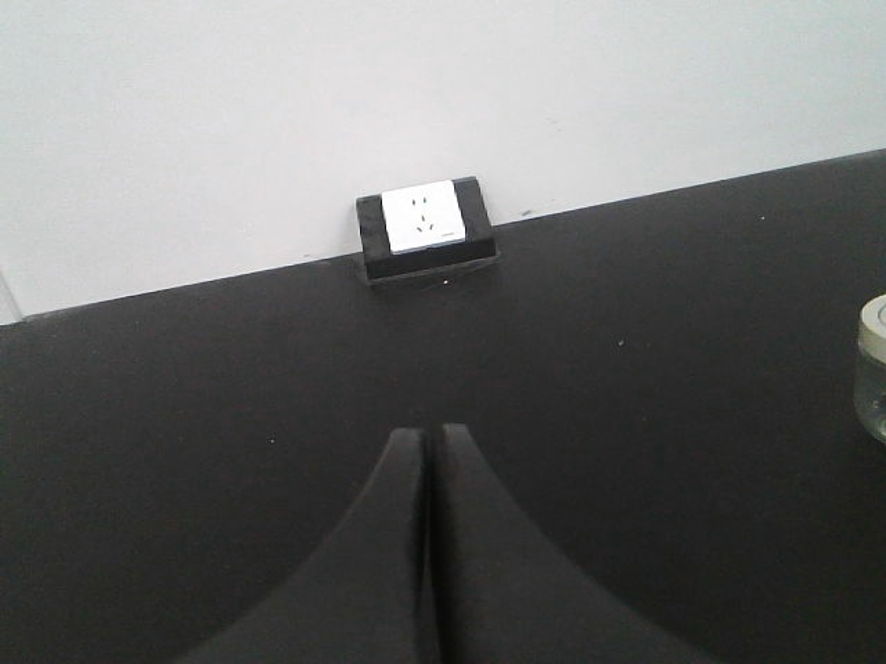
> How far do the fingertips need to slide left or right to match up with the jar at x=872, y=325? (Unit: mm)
259 millimeters right.
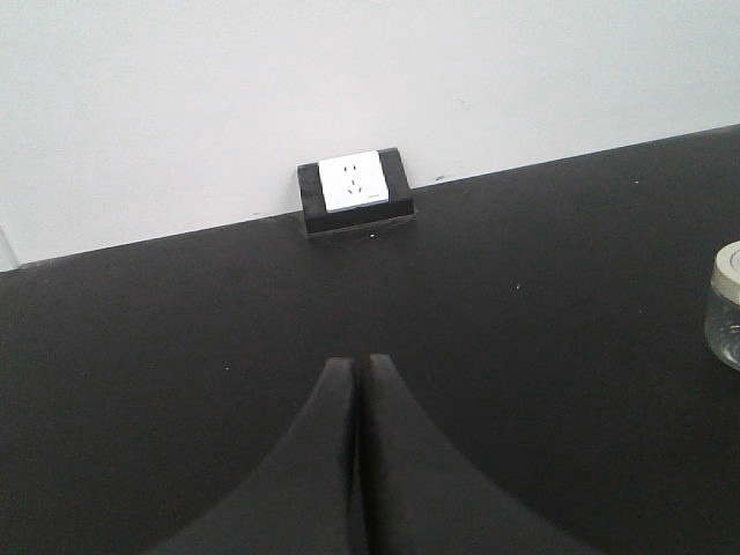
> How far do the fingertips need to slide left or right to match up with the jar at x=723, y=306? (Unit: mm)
262 millimeters right.
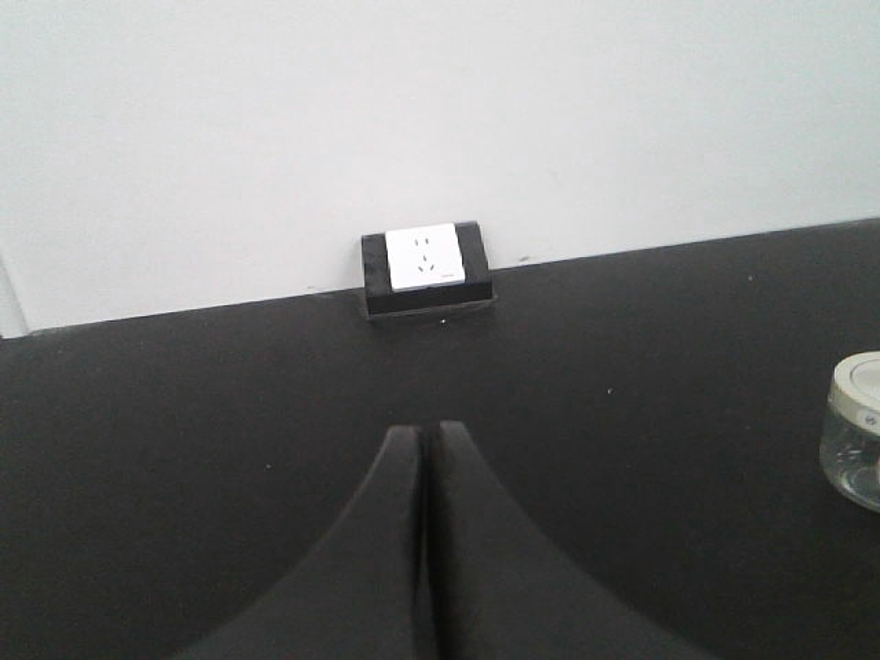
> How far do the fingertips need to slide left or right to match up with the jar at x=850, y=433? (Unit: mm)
262 millimeters right.
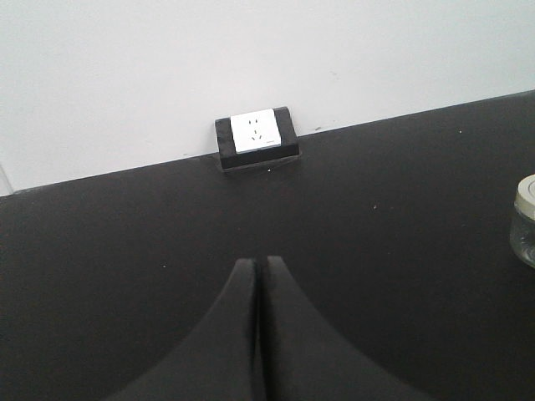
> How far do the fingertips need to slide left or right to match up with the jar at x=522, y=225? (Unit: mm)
264 millimeters right.
